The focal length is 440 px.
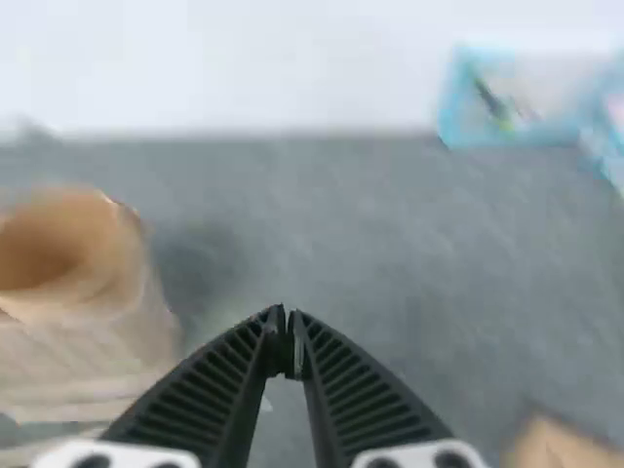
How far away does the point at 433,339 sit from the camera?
1.337ft

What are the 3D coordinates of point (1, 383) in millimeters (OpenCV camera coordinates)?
(-227, 106, 310)

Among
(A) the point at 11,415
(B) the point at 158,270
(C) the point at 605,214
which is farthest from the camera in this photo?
(C) the point at 605,214

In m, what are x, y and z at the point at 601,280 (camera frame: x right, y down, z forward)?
(0.291, 0.047, 0.459)

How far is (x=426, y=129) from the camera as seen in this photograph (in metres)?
0.55

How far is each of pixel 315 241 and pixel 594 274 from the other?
29.4cm

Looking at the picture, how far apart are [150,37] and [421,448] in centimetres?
48.2

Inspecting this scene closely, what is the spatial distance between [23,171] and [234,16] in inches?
10.80

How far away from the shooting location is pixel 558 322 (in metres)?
0.43

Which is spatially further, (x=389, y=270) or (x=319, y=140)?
(x=319, y=140)

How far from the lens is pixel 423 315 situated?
1.375ft

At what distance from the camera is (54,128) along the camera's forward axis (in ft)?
1.66

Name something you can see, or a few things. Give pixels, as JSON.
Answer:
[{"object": "cups", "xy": [53, 249]}]

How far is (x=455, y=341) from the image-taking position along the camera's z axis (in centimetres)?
40.9

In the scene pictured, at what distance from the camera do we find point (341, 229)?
0.46 metres

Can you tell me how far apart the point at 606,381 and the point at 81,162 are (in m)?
0.57

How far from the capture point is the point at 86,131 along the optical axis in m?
0.50

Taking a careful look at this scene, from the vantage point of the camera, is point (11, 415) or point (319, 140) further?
point (319, 140)
